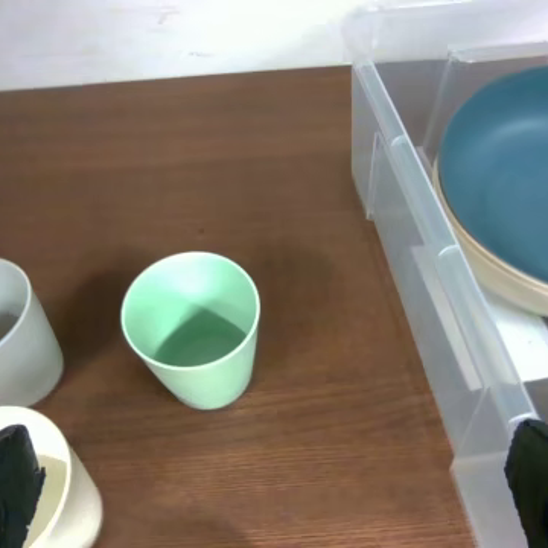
To separate the cup from the gripper, is it good advice to move the cup toward the camera image's right?
=> no
Want the cup farther from the image centre? Push it from which side, left or right?
=> right
